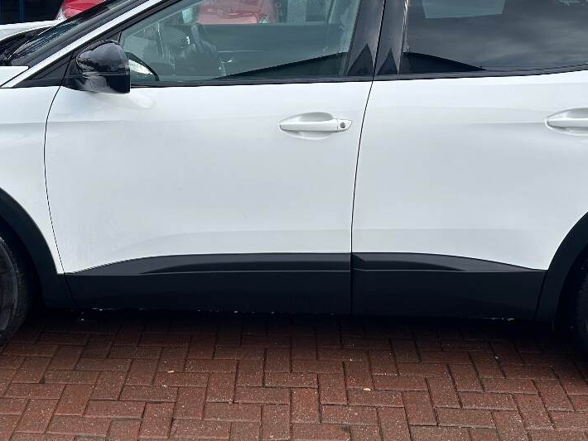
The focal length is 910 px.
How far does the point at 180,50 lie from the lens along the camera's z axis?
3.50 metres

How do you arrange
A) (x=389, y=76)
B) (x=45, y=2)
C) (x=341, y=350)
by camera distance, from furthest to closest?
(x=45, y=2)
(x=341, y=350)
(x=389, y=76)

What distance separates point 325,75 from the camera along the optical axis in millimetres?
3461

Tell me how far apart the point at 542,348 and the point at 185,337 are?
1602 mm

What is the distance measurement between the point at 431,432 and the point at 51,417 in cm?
142

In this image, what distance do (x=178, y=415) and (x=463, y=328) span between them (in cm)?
148

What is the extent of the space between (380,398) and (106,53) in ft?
5.62

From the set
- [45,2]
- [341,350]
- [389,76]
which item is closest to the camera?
[389,76]

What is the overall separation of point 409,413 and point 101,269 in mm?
1320

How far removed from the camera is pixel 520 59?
350 cm

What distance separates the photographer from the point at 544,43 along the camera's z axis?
3.52 meters

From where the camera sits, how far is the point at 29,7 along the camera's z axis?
40.0 ft

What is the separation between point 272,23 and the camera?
3600mm

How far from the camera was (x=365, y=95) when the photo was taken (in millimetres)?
3422

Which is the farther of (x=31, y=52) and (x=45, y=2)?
(x=45, y=2)

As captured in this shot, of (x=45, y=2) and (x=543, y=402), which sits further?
(x=45, y=2)

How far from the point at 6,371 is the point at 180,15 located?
1624 mm

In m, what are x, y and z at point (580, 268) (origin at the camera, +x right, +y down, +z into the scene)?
(1.14, 0.19, 3.65)

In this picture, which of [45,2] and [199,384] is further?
[45,2]

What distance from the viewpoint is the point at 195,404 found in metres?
3.61

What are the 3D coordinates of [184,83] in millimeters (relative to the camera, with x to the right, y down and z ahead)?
(-418, -524, 3451)

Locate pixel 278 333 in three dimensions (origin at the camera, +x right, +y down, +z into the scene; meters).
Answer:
(-0.07, 0.51, 4.20)

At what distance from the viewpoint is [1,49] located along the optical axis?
12.8 ft
